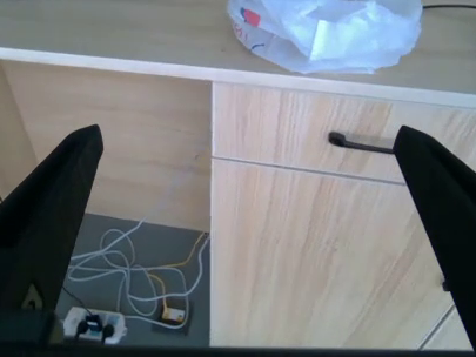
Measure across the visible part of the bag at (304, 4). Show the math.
Physical size: about 25.2 cm
Opposite edges: (228, 4), (421, 4)
Apparent size = 421 - 228 = 193 px
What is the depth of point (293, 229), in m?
0.644
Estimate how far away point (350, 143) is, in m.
0.503
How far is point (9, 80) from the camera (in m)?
1.153
